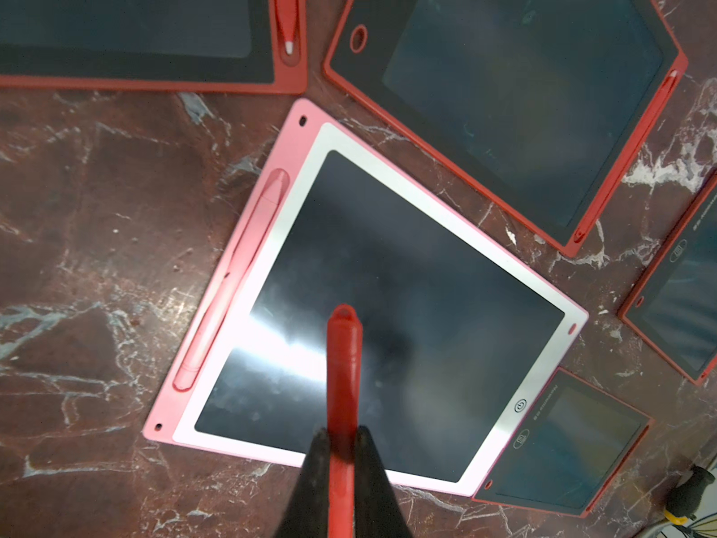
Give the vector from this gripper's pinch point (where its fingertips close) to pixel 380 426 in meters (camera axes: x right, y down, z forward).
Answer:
(0.021, 0.056, 0.125)

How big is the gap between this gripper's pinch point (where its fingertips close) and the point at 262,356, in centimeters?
9.1

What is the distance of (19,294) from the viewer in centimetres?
12.3

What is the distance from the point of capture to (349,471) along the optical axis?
0.301 ft

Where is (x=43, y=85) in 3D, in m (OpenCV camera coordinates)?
(-0.119, -0.065, 0.106)

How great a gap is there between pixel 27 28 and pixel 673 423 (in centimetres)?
66.4

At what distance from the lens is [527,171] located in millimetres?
201

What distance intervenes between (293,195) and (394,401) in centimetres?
15.2

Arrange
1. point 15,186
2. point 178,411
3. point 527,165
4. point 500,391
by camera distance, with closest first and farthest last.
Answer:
point 15,186
point 178,411
point 527,165
point 500,391

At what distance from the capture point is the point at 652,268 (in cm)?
28.3

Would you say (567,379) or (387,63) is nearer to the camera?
(387,63)

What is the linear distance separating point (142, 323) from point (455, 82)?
0.202m

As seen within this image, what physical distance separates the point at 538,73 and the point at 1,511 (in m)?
0.371

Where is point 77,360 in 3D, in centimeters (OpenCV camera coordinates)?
(-13.8, 4.2, 13.9)

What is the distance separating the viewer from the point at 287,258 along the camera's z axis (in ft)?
0.525

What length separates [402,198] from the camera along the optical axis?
17.5 centimetres

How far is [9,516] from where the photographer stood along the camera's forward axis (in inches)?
5.81

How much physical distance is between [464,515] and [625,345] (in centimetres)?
22.4

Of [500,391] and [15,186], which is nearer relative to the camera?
[15,186]

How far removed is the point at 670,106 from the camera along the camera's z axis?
0.236m

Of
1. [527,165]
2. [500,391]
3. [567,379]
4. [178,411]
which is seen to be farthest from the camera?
[567,379]

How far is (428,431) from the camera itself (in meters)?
0.240

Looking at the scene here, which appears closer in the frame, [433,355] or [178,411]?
[178,411]

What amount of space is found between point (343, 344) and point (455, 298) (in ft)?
0.486

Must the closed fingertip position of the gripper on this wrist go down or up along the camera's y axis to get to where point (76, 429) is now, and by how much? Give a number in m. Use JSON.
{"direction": "down", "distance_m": 0.028}

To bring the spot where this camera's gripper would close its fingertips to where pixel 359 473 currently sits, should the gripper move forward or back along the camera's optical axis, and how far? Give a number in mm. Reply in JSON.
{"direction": "back", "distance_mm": 21}

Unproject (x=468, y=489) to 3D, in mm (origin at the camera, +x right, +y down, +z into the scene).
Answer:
(100, 190, 285)
